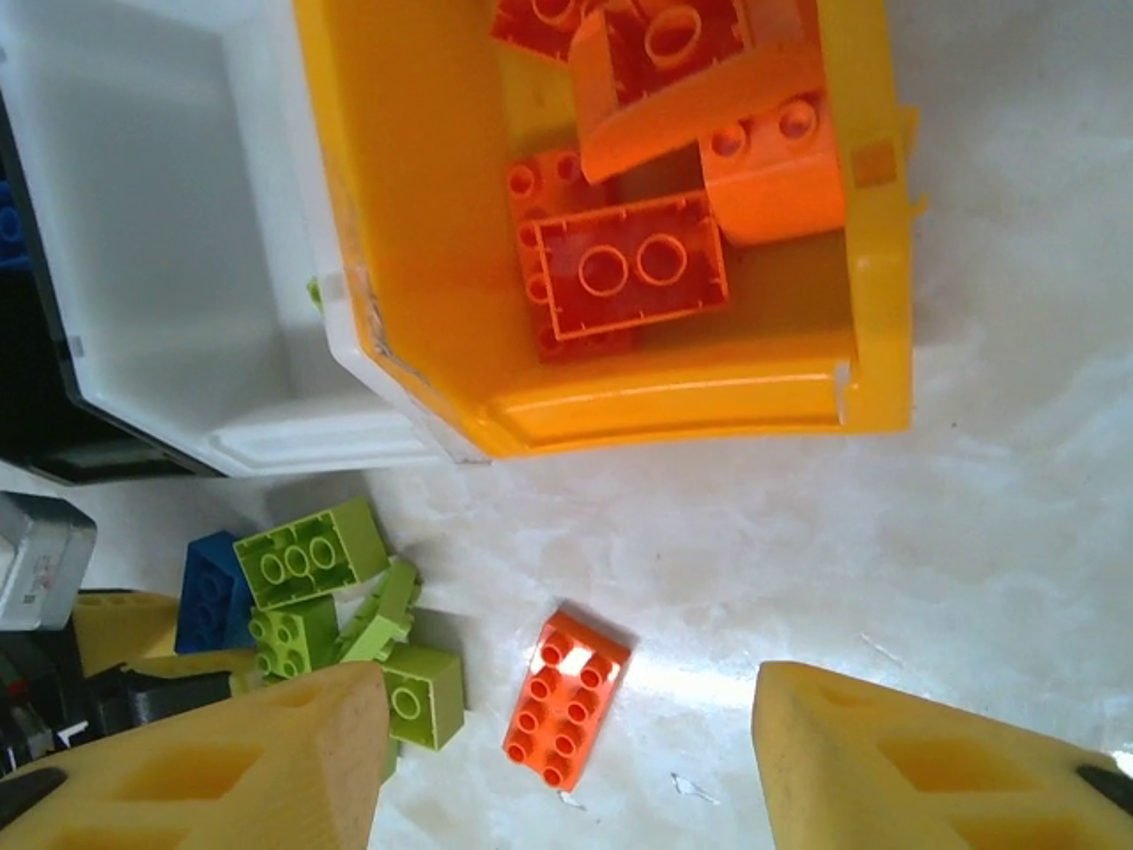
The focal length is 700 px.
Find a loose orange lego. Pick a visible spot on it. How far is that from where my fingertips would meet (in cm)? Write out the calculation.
Where the fingertips would meet: pixel (571, 695), depth ≈ 9.3 cm
Loose orange lego: pixel (567, 698), depth ≈ 25.2 cm
Ahead = object depth - fingertip depth = 25.2 - 9.3 = 15.9 cm
Right of the fingertips ≈ 0.0 cm
Down from the fingertips ≈ 6.1 cm
Distance = √(ahead² + right² + down²) = √(15.9² + 0.0² + 6.1²) = 17.0 cm
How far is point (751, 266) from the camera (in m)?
0.201
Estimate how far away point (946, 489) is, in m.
0.193
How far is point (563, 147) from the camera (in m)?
0.213
